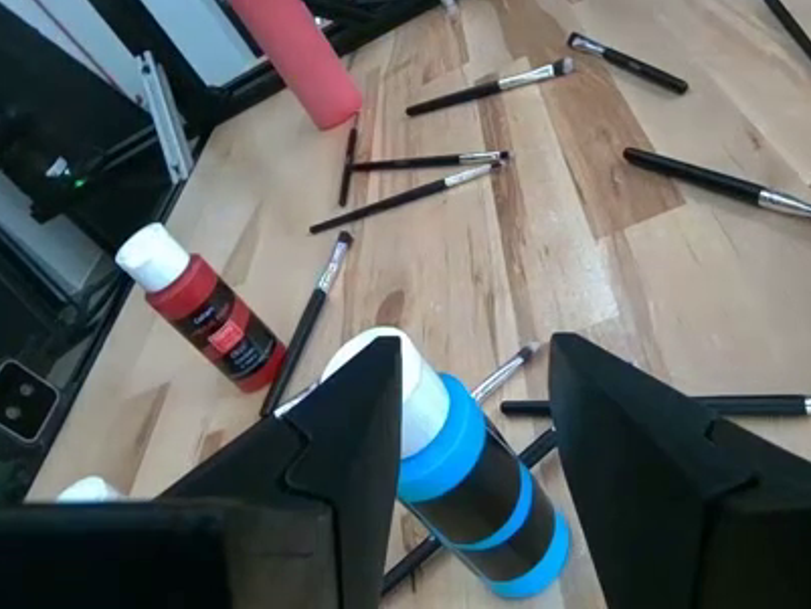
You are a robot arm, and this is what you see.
(1) The blue bottle at pixel column 456, row 470: nearer than 4cm to the end effector's fingertips?
Solution: No.
